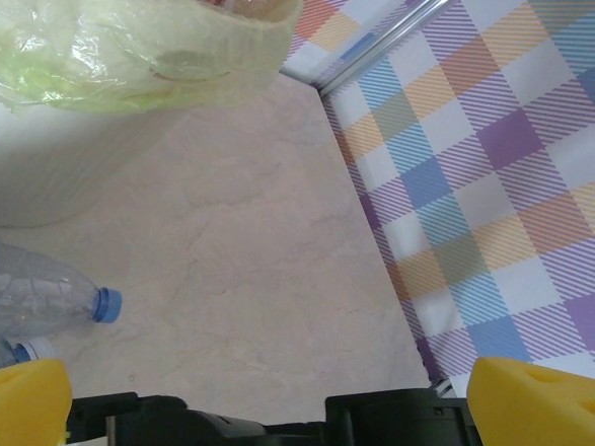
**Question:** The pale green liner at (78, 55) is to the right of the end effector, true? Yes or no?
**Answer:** No.

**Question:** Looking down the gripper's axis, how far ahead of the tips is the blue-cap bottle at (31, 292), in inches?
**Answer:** 7 inches.

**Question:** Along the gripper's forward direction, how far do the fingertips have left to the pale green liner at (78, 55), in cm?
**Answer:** 13 centimeters.

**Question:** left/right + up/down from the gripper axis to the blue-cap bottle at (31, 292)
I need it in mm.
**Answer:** Left 181 millimeters; down 107 millimeters.

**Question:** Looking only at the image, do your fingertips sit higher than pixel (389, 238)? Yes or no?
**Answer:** No.

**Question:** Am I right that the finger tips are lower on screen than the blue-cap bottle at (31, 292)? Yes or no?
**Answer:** Yes.

